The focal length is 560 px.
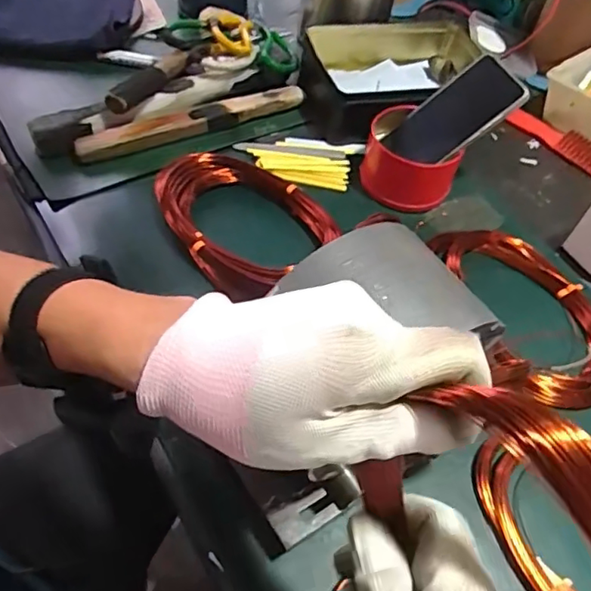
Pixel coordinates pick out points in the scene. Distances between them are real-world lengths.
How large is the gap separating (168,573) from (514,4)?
1151 millimetres

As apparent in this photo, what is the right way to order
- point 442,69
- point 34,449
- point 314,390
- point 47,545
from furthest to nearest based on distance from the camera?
point 442,69 → point 34,449 → point 47,545 → point 314,390

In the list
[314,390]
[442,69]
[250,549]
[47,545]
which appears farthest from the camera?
[442,69]

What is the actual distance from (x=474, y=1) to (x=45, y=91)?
0.630 metres

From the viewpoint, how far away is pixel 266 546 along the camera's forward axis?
0.414 m

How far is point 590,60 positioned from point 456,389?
2.533 ft

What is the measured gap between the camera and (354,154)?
2.286 ft

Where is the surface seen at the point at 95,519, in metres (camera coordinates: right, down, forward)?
(-0.183, 0.207, 0.508)

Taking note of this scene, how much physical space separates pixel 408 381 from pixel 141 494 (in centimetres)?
47.1

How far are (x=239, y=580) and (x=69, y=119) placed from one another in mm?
502

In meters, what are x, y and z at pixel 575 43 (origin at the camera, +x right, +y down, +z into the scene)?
(0.393, -0.349, 0.808)

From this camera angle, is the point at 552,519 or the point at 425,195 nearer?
the point at 552,519

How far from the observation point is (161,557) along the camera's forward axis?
110.1 cm

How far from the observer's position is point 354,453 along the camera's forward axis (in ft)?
0.695

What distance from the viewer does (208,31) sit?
0.740 meters

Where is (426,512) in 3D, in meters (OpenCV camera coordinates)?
(0.060, 0.099, 0.248)

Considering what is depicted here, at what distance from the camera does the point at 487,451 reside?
47.1cm

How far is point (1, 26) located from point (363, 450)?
0.760 metres

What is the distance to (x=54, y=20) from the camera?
30.37 inches

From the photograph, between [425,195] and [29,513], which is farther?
[425,195]

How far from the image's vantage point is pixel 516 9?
2.803ft

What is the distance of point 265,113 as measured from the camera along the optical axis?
70.7 cm

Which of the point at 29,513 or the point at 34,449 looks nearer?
the point at 29,513
